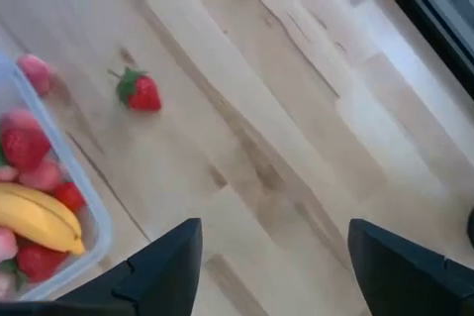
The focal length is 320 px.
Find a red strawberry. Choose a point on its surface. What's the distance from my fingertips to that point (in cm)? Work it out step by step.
Where the fingertips would meet: pixel (284, 233), depth ≈ 10.9 cm
Red strawberry: pixel (39, 259), depth ≈ 23.9 cm
Ahead = object depth - fingertip depth = 23.9 - 10.9 = 13.0 cm
Right of the fingertips ≈ -17.0 cm
Down from the fingertips ≈ 4.2 cm
Straight-line distance = sqrt(ahead^2 + right^2 + down^2) = sqrt(13.0^2 + (-17.0)^2 + 4.2^2) = 21.8 cm
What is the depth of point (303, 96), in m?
0.323
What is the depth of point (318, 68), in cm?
33.0
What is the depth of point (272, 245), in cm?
29.8
